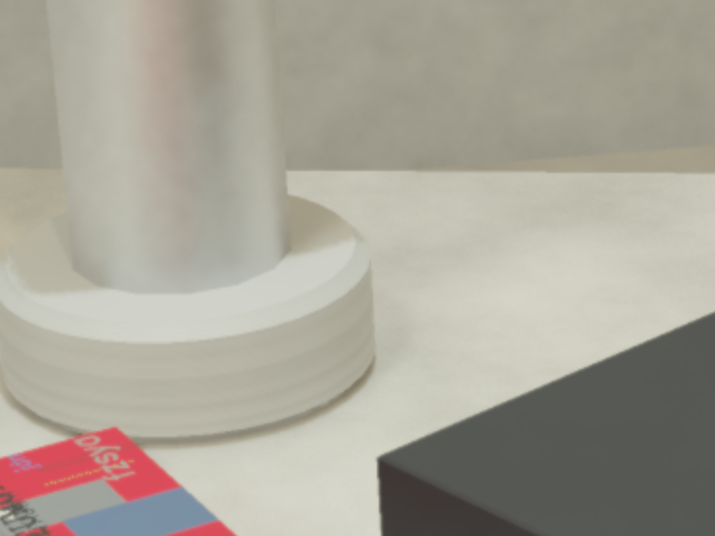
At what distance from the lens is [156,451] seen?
78.3 cm

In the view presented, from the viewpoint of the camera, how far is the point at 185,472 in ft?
2.529

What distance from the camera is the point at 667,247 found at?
891 mm

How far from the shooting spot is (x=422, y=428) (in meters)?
0.788

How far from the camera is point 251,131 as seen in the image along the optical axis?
30.82 inches

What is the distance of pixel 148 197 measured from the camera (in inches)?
30.68

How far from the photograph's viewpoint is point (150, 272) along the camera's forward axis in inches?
31.02

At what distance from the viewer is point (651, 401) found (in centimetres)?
68.4

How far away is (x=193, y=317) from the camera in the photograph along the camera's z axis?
2.543ft
